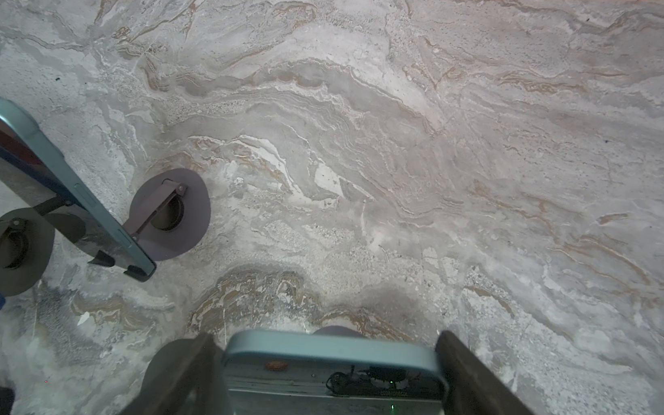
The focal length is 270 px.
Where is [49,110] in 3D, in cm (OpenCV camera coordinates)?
(-33.6, -10.8, 31.0)

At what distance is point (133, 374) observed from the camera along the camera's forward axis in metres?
0.235

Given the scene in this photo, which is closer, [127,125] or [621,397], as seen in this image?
[621,397]

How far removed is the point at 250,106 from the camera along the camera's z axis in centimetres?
28.4

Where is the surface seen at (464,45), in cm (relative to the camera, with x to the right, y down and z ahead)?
(13.8, -15.8, 27.7)

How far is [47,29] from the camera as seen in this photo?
0.343m

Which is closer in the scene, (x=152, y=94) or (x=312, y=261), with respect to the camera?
(x=312, y=261)

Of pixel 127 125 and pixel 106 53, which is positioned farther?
pixel 106 53

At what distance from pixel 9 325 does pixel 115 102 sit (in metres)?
0.230

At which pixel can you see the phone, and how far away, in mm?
(333, 349), 80 mm

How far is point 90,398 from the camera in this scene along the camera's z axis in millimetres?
234

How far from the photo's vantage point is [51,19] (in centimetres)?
34.7

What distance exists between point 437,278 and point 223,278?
0.185 metres

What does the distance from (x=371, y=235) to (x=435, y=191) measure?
0.070 metres

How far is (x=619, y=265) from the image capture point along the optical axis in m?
0.220

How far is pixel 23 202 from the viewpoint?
0.932 feet

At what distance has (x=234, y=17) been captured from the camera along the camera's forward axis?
0.316m

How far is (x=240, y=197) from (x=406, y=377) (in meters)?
0.219
